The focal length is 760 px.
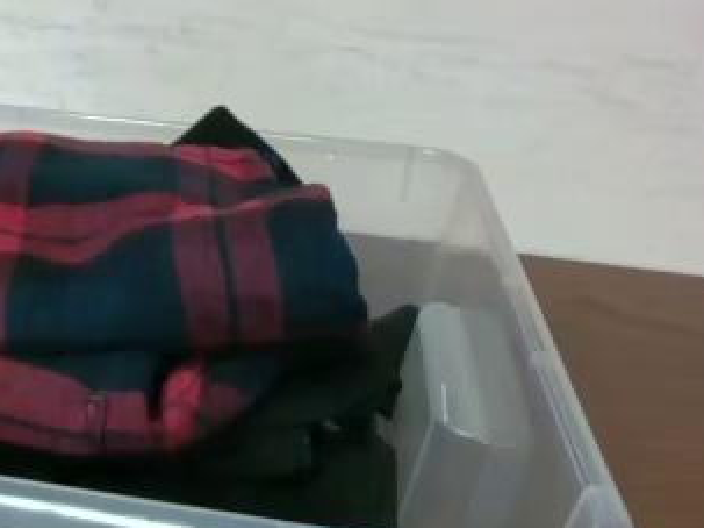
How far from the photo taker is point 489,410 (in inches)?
9.87

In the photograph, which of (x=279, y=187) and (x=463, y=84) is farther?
(x=463, y=84)

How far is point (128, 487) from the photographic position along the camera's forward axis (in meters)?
0.228

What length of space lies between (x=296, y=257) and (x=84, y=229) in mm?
70

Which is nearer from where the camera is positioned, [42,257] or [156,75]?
[42,257]

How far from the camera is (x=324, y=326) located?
0.226 metres

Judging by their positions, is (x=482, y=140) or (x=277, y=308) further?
(x=482, y=140)

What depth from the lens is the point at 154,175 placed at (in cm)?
27.1

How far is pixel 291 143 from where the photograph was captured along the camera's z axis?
378mm

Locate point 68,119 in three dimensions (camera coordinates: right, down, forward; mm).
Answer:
(-146, -75, 375)

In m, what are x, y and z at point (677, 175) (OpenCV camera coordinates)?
(0.231, -0.063, 0.606)

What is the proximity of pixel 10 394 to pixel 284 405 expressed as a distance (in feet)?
0.306

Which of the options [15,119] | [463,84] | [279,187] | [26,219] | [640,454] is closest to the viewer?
[26,219]

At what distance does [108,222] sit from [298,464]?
0.105 metres

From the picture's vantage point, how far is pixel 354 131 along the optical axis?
23.14 inches

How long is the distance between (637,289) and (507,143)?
14.4 cm

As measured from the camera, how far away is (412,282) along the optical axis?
39.1 centimetres

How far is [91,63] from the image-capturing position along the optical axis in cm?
56.4

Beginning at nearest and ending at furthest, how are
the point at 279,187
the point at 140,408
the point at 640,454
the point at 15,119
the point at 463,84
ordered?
the point at 140,408 < the point at 279,187 < the point at 15,119 < the point at 640,454 < the point at 463,84

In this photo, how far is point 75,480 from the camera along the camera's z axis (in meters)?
0.215

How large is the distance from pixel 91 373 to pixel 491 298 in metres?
0.157

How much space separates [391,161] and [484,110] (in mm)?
224

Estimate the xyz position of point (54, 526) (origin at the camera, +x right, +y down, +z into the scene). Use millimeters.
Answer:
(-62, 55, 146)
